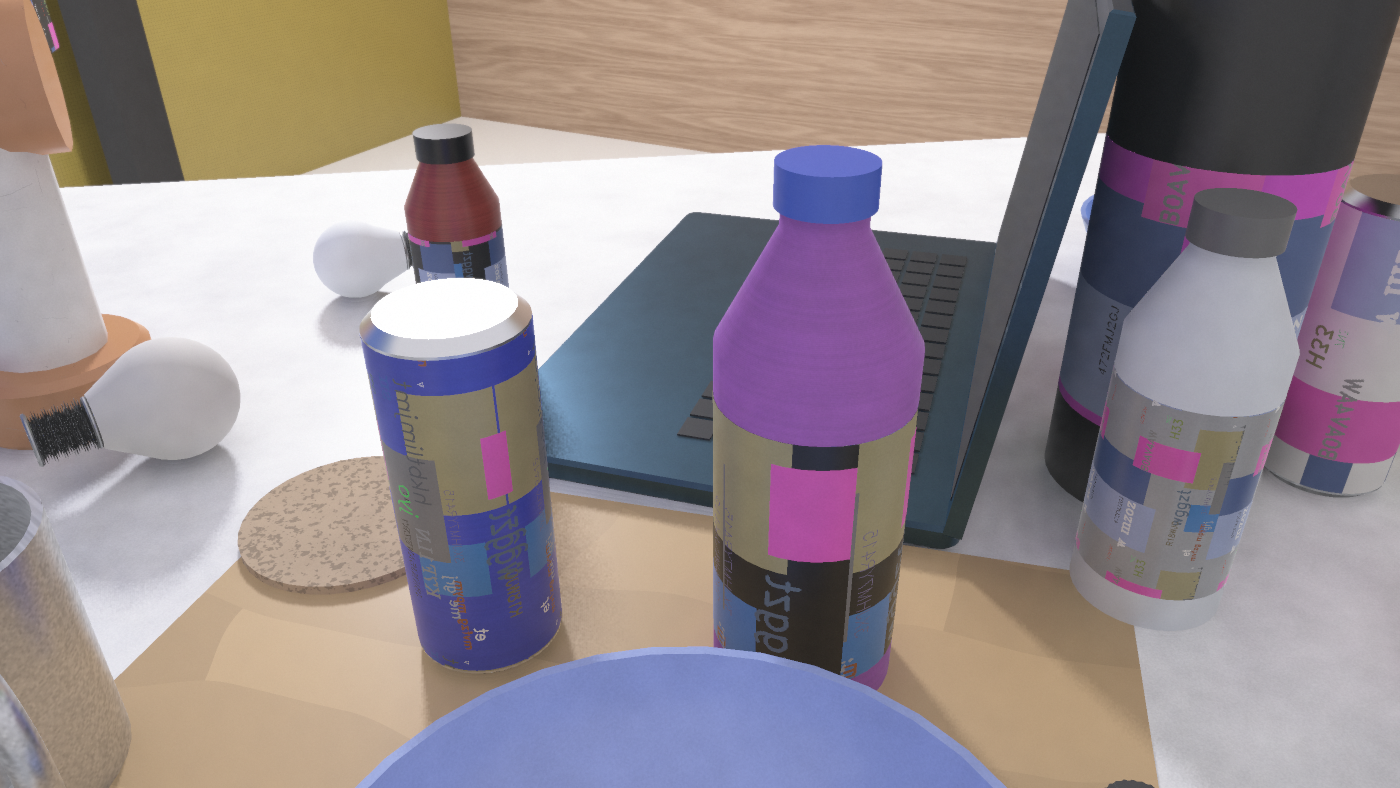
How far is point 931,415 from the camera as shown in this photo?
49.4 cm

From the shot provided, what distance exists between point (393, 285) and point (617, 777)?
44.7 centimetres

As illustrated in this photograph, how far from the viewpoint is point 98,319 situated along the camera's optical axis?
1.679 ft

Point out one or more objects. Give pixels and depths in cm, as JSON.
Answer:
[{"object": "coaster", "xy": [325, 530], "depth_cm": 43.1}, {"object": "can", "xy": [1348, 354], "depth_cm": 42.1}]

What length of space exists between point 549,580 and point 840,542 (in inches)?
4.39

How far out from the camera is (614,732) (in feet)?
0.99

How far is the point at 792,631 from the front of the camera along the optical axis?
32.6cm

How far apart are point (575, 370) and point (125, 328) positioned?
9.33 inches

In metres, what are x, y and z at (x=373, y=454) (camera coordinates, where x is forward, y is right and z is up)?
(0.490, -0.158, -0.029)

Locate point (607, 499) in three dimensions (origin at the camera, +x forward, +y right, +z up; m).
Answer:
(0.457, -0.042, -0.047)

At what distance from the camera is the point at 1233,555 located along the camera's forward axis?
37.3 cm

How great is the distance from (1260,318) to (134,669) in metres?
0.41

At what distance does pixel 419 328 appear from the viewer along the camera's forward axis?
0.996 feet

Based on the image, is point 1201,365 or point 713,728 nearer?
point 713,728

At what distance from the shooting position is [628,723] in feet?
0.99

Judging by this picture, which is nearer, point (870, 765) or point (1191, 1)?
point (870, 765)

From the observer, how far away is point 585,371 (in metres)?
0.54

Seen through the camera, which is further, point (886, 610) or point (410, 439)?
point (886, 610)
